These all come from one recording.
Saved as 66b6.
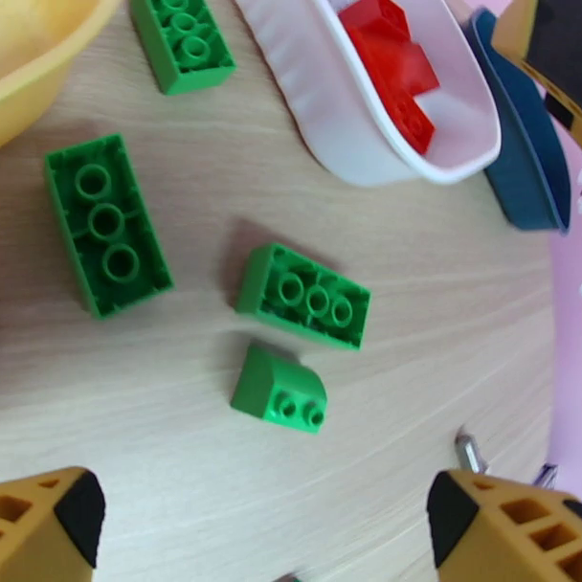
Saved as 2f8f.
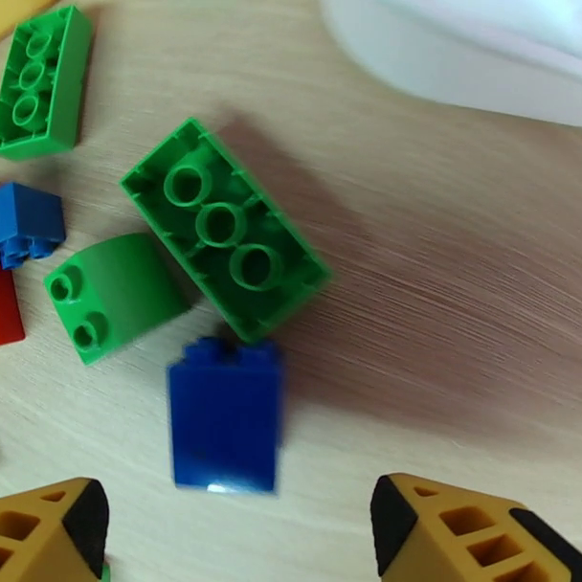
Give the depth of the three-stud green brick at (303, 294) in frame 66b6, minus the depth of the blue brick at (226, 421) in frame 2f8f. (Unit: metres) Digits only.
0.074
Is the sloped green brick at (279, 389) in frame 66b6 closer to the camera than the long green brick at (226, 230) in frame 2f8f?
no
